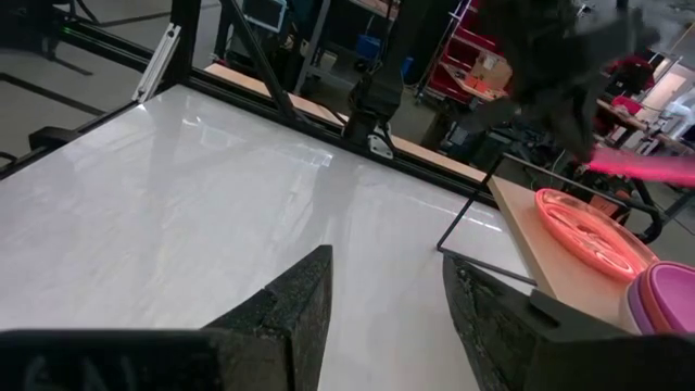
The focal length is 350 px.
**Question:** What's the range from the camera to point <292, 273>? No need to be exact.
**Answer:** approx. 3 in

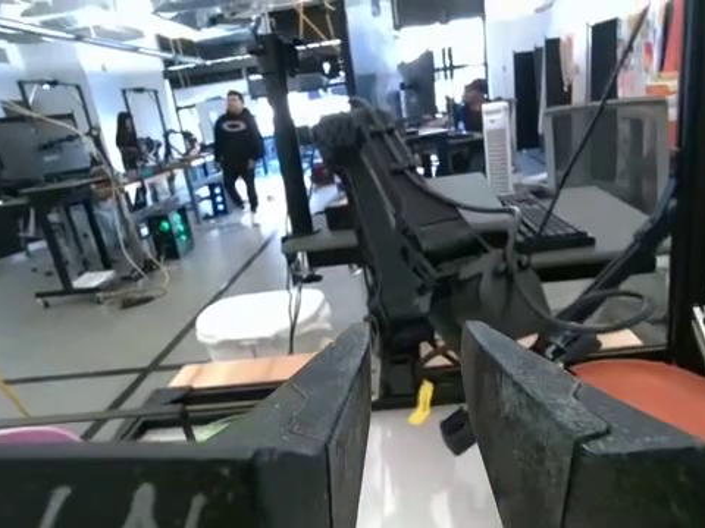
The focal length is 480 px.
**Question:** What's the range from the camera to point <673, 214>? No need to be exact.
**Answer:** approx. 21 in

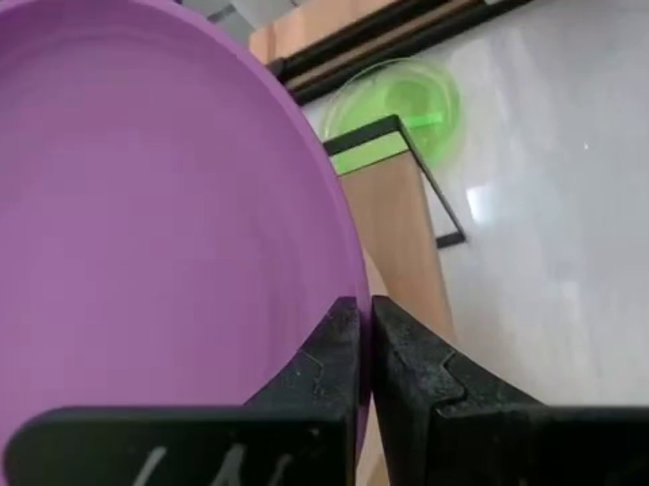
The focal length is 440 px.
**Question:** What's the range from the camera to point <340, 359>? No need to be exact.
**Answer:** approx. 3 in

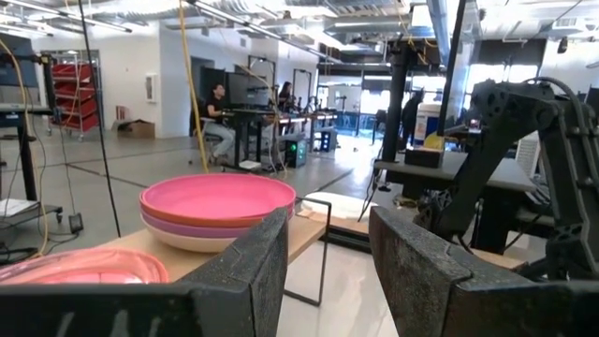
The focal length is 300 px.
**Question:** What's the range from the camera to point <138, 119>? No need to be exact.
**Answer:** approx. 227 in

